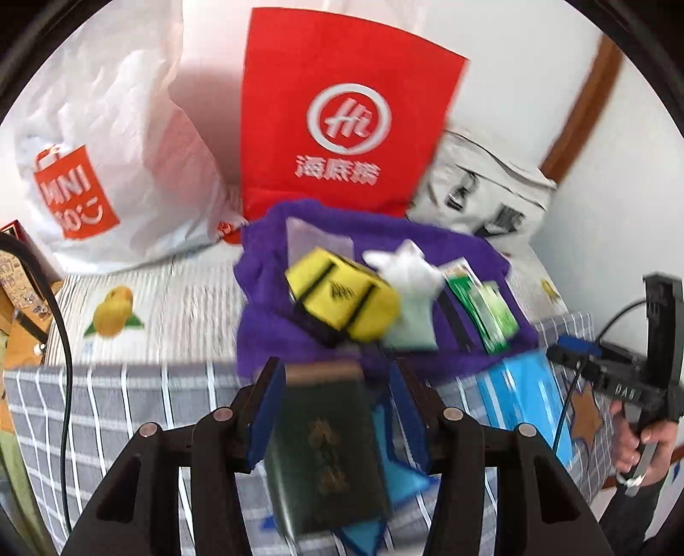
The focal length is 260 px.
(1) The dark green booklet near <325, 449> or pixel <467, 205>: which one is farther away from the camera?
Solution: Pixel <467, 205>.
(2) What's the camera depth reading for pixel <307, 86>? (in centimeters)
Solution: Roughly 19.3 centimetres.
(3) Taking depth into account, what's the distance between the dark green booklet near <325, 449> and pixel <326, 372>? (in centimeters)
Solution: Roughly 5.5 centimetres.
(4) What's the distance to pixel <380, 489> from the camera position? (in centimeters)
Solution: Roughly 14.1 centimetres.
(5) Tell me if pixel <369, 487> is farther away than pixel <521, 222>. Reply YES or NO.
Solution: NO.
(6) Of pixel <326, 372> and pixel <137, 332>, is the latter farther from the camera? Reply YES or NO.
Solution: YES.
